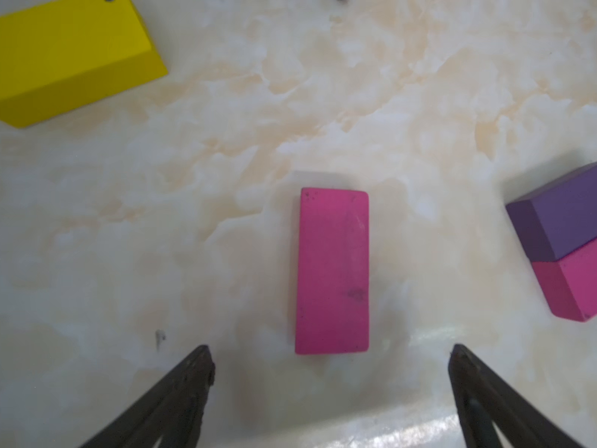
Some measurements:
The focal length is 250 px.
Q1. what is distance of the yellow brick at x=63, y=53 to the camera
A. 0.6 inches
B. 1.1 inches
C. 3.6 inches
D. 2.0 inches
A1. C. 3.6 inches

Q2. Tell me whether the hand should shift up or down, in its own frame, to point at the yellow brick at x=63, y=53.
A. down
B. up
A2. B. up

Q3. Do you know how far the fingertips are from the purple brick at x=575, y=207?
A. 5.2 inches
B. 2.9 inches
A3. A. 5.2 inches

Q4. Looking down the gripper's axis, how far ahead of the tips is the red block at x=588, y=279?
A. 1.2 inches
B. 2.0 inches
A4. A. 1.2 inches

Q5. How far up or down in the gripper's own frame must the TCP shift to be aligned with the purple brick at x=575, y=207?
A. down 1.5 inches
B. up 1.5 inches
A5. B. up 1.5 inches

